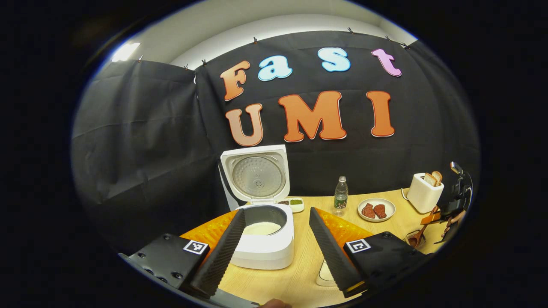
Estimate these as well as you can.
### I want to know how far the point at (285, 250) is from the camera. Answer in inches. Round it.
Around 11 in

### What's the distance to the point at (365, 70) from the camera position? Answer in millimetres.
Around 492 mm

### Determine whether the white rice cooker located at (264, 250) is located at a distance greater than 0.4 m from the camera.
No

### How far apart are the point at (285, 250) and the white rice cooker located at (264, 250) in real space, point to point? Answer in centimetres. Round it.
Around 5 cm

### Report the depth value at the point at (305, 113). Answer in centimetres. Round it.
Around 72 cm

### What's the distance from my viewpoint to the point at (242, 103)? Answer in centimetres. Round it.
Around 88 cm

